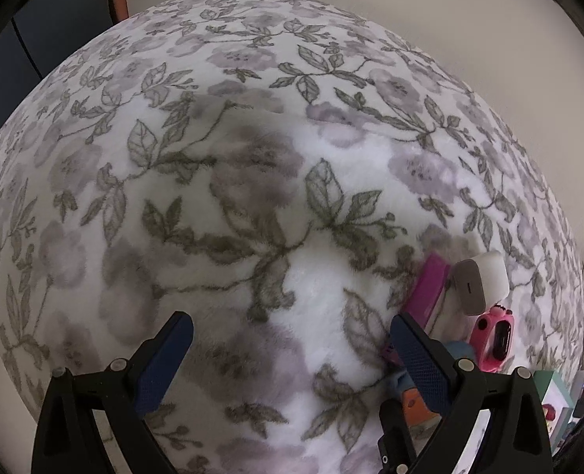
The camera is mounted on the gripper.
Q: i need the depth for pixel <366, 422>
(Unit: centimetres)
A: 11.4
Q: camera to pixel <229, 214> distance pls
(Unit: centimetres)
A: 14.1
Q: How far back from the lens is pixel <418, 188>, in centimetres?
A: 16.8
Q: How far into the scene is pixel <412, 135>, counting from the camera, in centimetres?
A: 18.6
